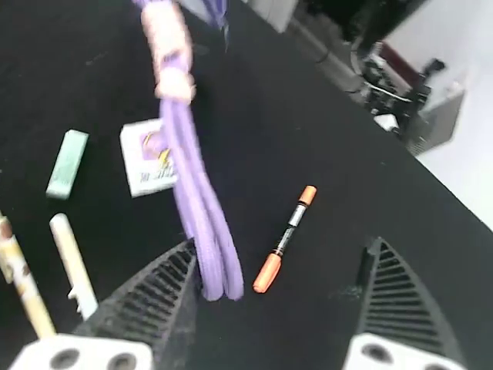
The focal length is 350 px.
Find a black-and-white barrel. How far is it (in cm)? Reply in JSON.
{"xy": [286, 240], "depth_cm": 36.2}
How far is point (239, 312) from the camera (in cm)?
32.9
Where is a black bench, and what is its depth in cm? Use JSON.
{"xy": [323, 116], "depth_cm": 44.1}
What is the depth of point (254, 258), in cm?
35.1
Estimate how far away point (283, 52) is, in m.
0.45
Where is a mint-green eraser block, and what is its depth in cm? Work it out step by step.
Position in the image: (68, 162)
Opposite edges: (56, 198), (78, 130)
Size in the image = √((78 − 56)² + (198 − 130)²) = 71 px
Actual size ≈ 6.3 cm
Depth = focal length × actual size / size in the image = 350 × 6.3 / 71 = 31.1 cm
